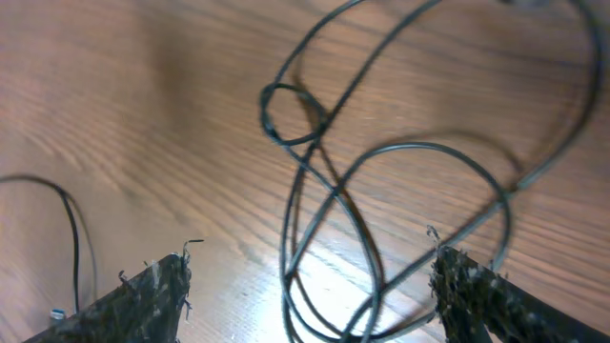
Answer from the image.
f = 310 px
> What's the extra depth of point (60, 242) beyond point (190, 97) (inches)? Tell me briefly.
Looks like 3.0 inches.
> I'd like the distance from the camera to point (278, 191). Report lengths in inches. Tell me briefly.
Close to 10.5 inches.
> Depth reading at point (364, 181) (inches)? Tell me briefly.
9.3 inches from the camera.
> checking depth order, point (112, 304) or point (588, 104) nearer the camera? Tell me briefly.
Going with point (112, 304).
> So how far is point (190, 97) from point (278, 191) (inches)? Tell me briefly.
Somewhere around 5.4 inches.
> Please tell me the depth of point (132, 25) as seen from the camera. Report lengths in inches. Answer in a sentence.
It's about 13.8 inches away.
